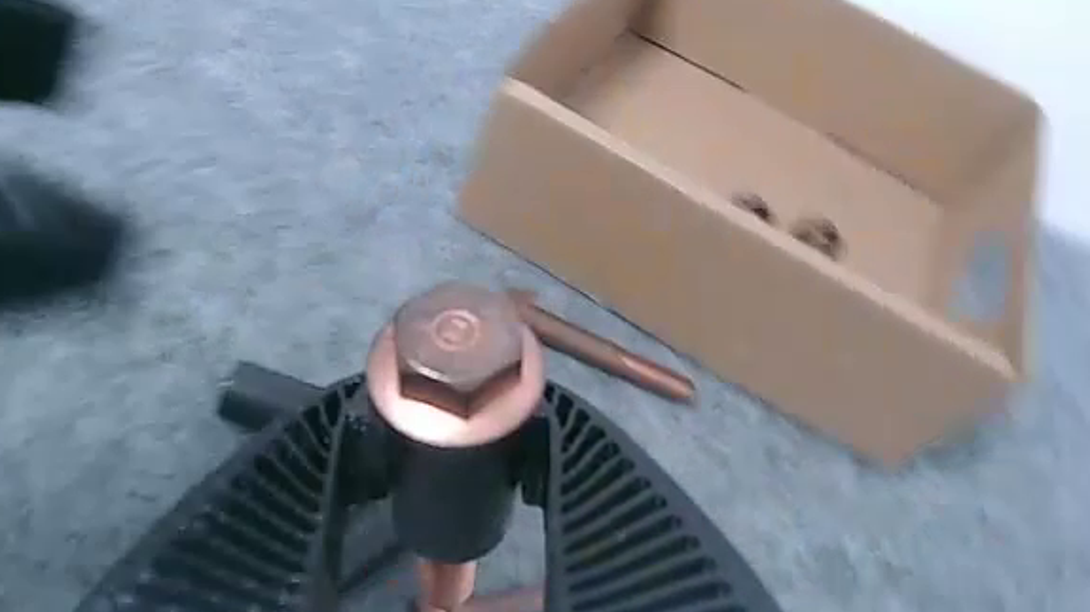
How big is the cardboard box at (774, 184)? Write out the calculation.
True span ≈ 19.6 cm
Opposite edges: (523, 52), (1024, 317)
Apparent span = √((1024 − 523)² + (317 − 52)²) = 567 px
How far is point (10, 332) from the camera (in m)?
0.255
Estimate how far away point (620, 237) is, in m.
0.295
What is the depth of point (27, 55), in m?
0.104
